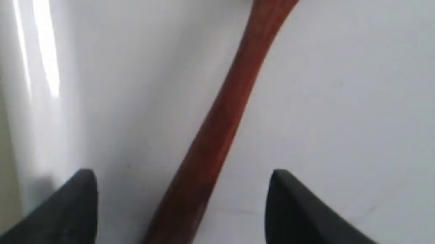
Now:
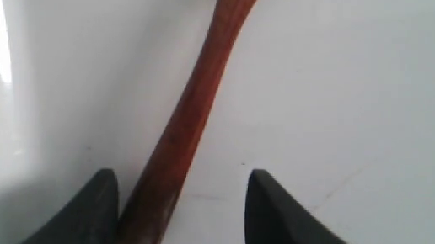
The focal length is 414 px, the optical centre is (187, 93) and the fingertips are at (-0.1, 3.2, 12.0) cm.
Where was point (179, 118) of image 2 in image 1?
[208, 127]
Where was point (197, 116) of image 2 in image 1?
[227, 126]
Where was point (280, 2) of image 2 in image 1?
[316, 13]
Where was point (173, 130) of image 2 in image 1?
[202, 140]
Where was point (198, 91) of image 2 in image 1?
[229, 101]
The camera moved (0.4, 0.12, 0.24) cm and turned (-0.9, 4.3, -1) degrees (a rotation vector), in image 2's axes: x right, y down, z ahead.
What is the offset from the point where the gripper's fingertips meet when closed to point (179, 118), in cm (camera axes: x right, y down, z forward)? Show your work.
In image 1: (208, 127)
Lens distortion: small
With the camera's turn undone = (208, 127) rotated by (0.9, -4.3, 1) degrees = (176, 121)
Disparity in x = 176 − 179 = -3 px, too small to triangulate
Depth ≈ 11.8 cm
Right of the camera = (x − centre x) × depth ÷ focal length = (179 − 187) × 11.8 ÷ 414 = -0.2 cm
Down from the camera = (y − centre y) × depth ÷ focal length = (118 − 93) × 11.8 ÷ 414 = 0.7 cm
From the fingertips = (right, down, depth) − fingertips = (-0.2, 0.7, 11.8) − (-0.1, 3.2, 12.0) = (-0.1, -2.5, -0.2) cm
Between the fingers? no
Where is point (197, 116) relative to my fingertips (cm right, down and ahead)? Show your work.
In image 1: (227, 126)
Lens distortion: small
With the camera's turn undone = (227, 126) rotated by (0.9, -4.3, 1) degrees = (195, 120)
Disparity in y = 120 − 116 = 4 px, too small to triangulate
Depth ≈ 11.7 cm
Right of the camera = (x − centre x) × depth ÷ focal length = (197 − 187) × 11.7 ÷ 414 = 0.3 cm
Down from the camera = (y − centre y) × depth ÷ focal length = (116 − 93) × 11.7 ÷ 414 = 0.6 cm
From the fingertips = (right, down, depth) − fingertips = (0.3, 0.6, 11.7) − (-0.1, 3.2, 12.0) = (0.4, -2.6, -0.3) cm
Between the fingers? no
